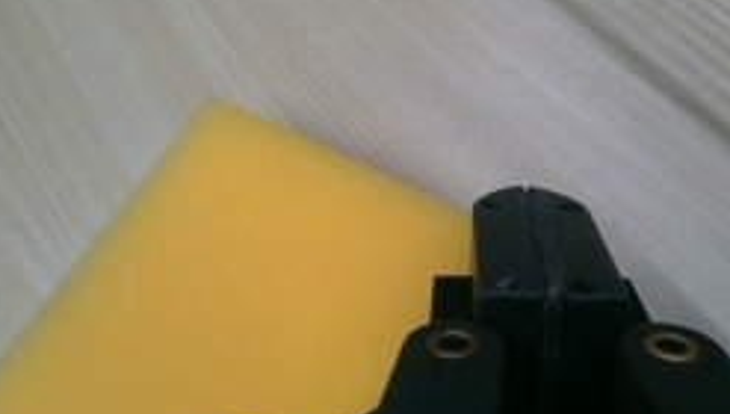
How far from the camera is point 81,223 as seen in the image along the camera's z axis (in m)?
0.171

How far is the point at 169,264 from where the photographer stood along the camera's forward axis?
148 millimetres

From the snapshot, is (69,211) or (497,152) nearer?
(497,152)

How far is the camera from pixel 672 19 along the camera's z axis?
5.85 inches

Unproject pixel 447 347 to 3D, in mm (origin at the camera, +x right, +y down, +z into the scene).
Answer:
(9, 16, 72)

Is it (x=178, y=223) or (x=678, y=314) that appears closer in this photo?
(x=678, y=314)

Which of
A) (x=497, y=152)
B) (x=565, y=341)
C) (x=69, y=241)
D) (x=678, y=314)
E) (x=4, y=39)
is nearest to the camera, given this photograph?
(x=565, y=341)

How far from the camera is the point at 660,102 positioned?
0.462ft

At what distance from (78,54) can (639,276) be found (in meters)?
0.166

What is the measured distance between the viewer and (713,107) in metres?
0.137

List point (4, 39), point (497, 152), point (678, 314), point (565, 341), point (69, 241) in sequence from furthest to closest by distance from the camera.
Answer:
point (4, 39) > point (69, 241) > point (497, 152) > point (678, 314) > point (565, 341)

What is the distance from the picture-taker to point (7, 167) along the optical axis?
0.186 metres

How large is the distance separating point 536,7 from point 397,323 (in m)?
0.091

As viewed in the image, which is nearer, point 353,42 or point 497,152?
point 497,152

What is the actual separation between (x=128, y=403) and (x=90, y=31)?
0.120 meters

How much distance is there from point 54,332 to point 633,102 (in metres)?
0.137

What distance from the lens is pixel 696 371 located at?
6.1cm

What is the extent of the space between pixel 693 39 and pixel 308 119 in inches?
3.82

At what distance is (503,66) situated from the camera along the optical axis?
0.157m

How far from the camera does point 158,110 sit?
0.181 meters

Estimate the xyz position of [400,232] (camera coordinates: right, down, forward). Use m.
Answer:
(0.008, 0.005, 0.135)

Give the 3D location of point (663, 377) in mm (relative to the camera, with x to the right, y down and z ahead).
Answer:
(30, 17, 61)
